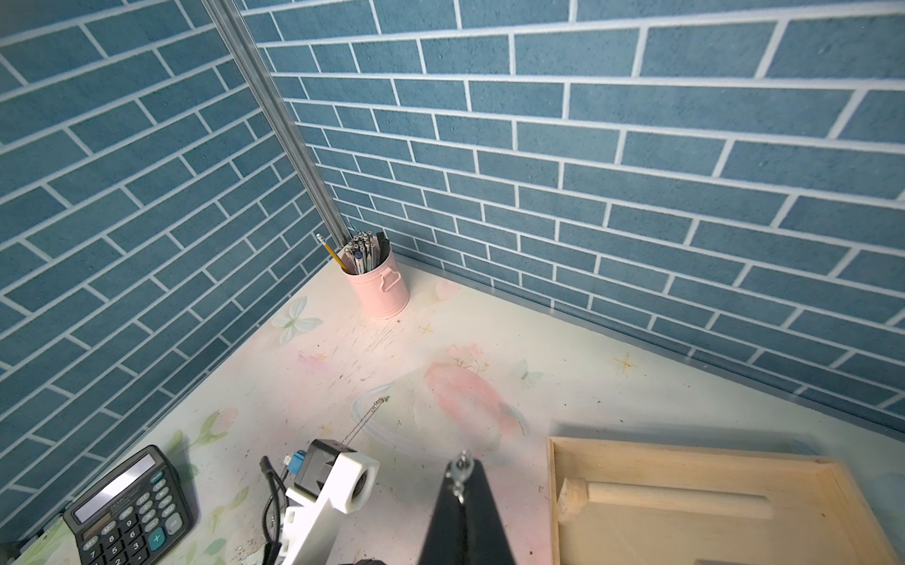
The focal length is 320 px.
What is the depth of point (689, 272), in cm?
39.6
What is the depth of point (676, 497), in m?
0.254
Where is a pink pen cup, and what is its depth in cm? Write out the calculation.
Pixel: (382, 289)
Opposite edges: (360, 299), (402, 278)
Size in pixels = sqrt((402 - 360)^2 + (299 - 278)^2) = 47 px
True size ≈ 8.3 cm
Depth = focal length * true size / size in pixels = 320 * 8.3 / 47 = 56.5 cm
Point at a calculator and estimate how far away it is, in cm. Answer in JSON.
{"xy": [130, 519], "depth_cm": 43.4}
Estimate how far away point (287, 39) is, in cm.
50.0
